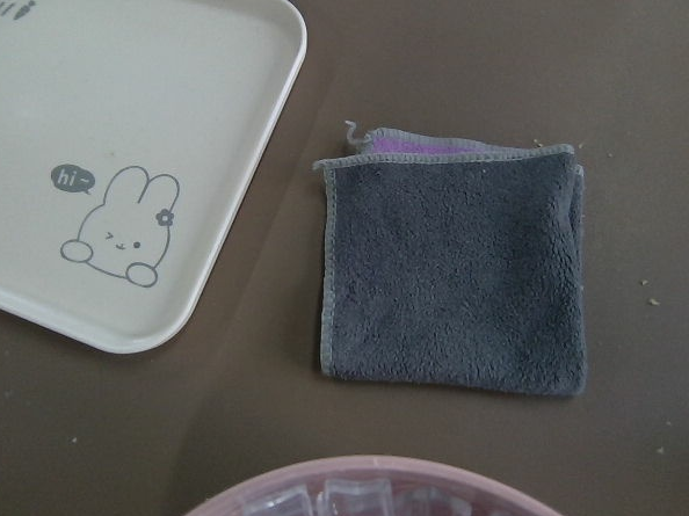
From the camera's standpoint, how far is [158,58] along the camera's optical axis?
12.91 inches

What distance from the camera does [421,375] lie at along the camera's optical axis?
0.248 m

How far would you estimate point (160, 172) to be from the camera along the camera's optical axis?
1.003 ft

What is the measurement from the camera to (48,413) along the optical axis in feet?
0.907

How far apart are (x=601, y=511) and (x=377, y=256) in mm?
152

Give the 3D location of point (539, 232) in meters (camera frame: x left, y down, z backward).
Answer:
(-0.093, -0.012, -0.255)

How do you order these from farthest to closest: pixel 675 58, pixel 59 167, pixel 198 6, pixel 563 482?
pixel 198 6 > pixel 59 167 > pixel 675 58 > pixel 563 482

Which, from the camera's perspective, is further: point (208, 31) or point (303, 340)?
point (208, 31)

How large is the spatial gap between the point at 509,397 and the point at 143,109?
0.258 meters

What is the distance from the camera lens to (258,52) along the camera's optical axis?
1.050 ft

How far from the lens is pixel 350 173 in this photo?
0.921 ft

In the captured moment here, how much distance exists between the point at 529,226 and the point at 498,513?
13.6cm

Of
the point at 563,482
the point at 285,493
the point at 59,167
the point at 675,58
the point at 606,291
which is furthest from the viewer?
the point at 59,167

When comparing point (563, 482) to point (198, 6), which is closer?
point (563, 482)

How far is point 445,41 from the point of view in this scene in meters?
0.308

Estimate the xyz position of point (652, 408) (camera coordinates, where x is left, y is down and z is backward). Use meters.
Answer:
(-0.141, 0.069, -0.242)

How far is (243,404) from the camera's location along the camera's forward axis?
26.5cm

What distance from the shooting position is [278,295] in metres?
0.279

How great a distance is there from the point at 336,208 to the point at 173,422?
135 millimetres

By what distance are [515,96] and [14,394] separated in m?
0.310

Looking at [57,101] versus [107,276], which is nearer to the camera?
[107,276]

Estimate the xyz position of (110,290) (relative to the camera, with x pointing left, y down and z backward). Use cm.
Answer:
(12.5, 1.7, -29.0)

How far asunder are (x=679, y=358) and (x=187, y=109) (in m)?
0.290
